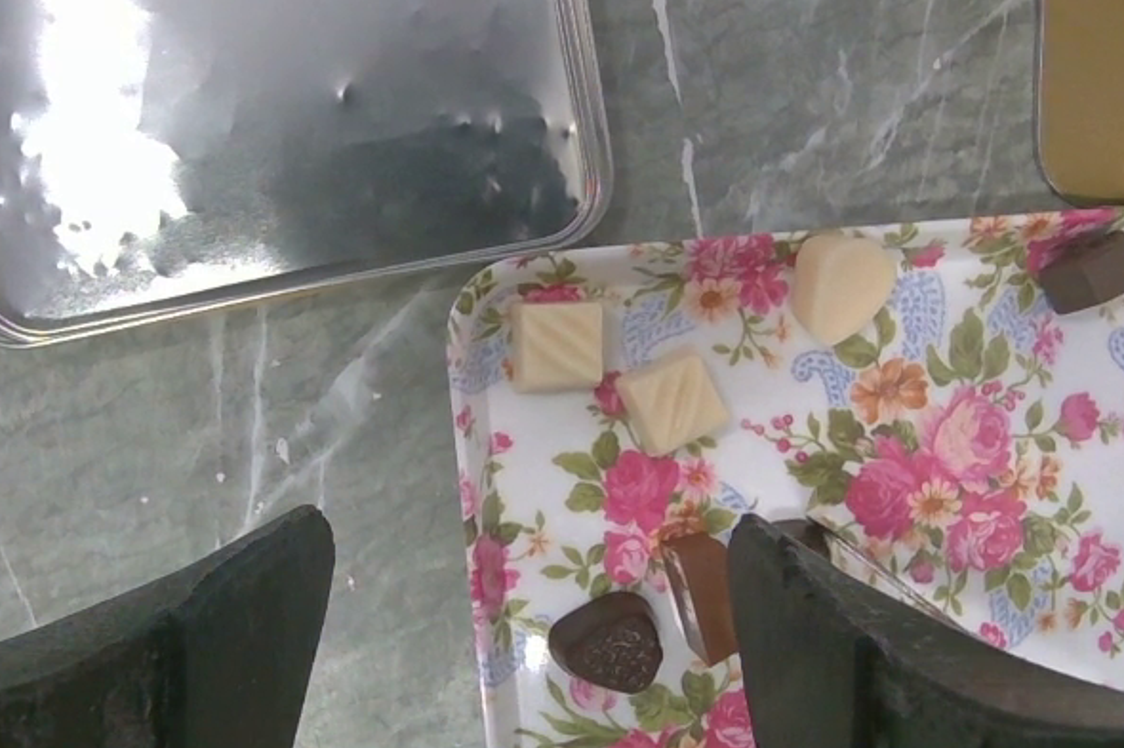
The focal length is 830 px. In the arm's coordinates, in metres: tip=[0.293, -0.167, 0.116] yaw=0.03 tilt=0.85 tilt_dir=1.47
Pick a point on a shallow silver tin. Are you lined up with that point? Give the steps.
Shallow silver tin: pixel (221, 136)
Where the gripper would land if lowered straight down: (490, 470)
Error right in the picture ≈ -0.077 m
Error up in the picture ≈ 0.095 m
Picture right, in the arm's axes = (cos(yaw), sin(yaw)) = (cos(0.03), sin(0.03)) = (1.000, 0.030)
Picture up, in the arm's axes = (-sin(yaw), cos(yaw)) = (-0.030, 1.000)
Move = error right × picture right + error up × picture up = -0.077 × (1.000, 0.030) + 0.095 × (-0.030, 1.000) = (-0.080, 0.093) m
New position = tip + move = (0.293, -0.167) + (-0.080, 0.093) = (0.213, -0.074) m
Distance to move = √((-0.080)² + 0.093²) = 0.123 m
Lined up (within 0.02 m)? 0.123 ≥ 0.02, so no
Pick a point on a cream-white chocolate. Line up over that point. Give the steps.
Cream-white chocolate: pixel (677, 408)
Where the gripper would land if lowered straight down: (490, 470)
Error right in the picture ≈ 0.054 m
Error up in the picture ≈ 0.019 m
Picture right, in the arm's axes = (cos(yaw), sin(yaw)) = (cos(0.03), sin(0.03)) = (1.000, 0.030)
Picture up, in the arm's axes = (-sin(yaw), cos(yaw)) = (-0.030, 1.000)
Move = error right × picture right + error up × picture up = 0.054 × (1.000, 0.030) + 0.019 × (-0.030, 1.000) = (0.053, 0.021) m
New position = tip + move = (0.293, -0.167) + (0.053, 0.021) = (0.346, -0.146) m
Distance to move = √(0.053² + 0.021²) = 0.057 m
Lined up to begin with (within 0.02 m)? 0.057 ≥ 0.02, so no
